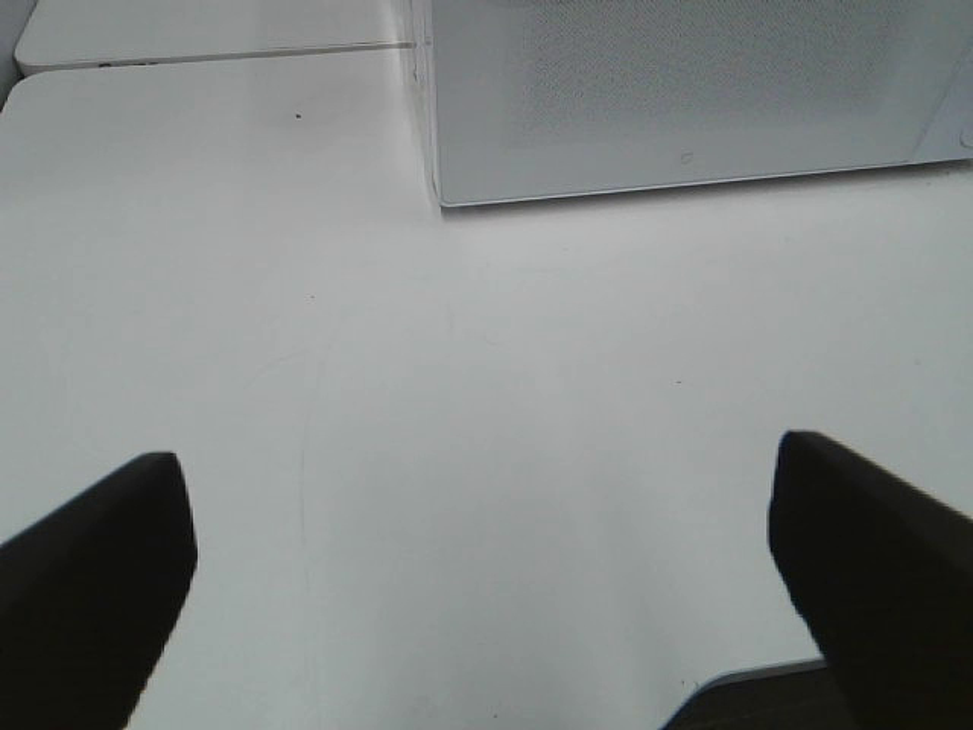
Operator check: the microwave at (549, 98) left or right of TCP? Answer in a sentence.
Relative to the gripper, the microwave at (549, 98) is on the right.

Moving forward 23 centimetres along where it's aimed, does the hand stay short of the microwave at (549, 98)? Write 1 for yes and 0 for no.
1

